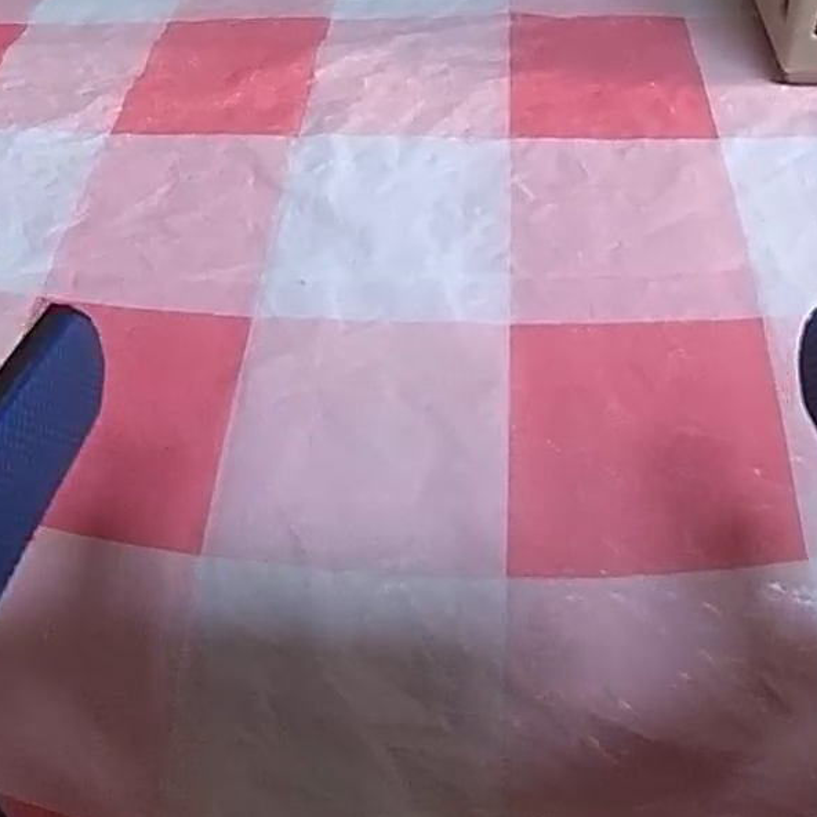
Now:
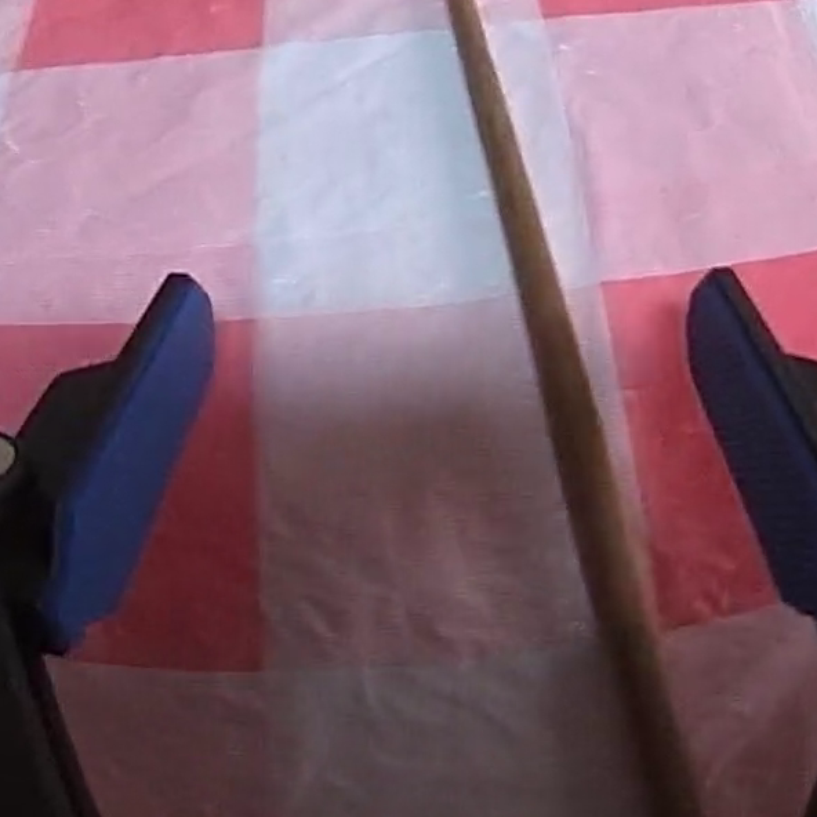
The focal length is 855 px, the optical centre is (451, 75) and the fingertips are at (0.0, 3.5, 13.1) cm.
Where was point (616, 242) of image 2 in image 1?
out of view
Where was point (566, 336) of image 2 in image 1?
out of view
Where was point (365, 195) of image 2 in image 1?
out of view
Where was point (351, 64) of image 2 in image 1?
[786, 155]
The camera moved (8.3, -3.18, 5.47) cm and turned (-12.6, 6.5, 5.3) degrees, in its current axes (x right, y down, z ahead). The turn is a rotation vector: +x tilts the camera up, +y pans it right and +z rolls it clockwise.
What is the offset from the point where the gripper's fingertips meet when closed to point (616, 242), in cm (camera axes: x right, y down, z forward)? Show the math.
In image 1: out of view, so can't triangulate
Depth ≈ 14.0 cm
Right of the camera = (x - centre x) * depth / focal length = (616 - 451) * 14.0 / 855 = 2.7 cm
Down from the camera = (y - centre y) * depth / focal length = (242 - 75) * 14.0 / 855 = 2.7 cm
From the fingertips = (right, down, depth) - fingertips = (2.7, 2.7, 14.0) - (0.0, 3.5, 13.1) = (2.7, -0.8, 0.9) cm
Would closing now pinch that exact spot? maybe
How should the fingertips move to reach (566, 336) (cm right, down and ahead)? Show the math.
In image 1: out of view, so can't triangulate
Depth ≈ 12.9 cm
Right of the camera ≈ 1.8 cm
Down from the camera ≈ 4.1 cm
From the fingertips = (right, down, depth) - fingertips = (1.8, 4.1, 12.9) - (0.0, 3.5, 13.1) = (1.8, 0.6, -0.2) cm
Would closing now pinch that exact spot? yes
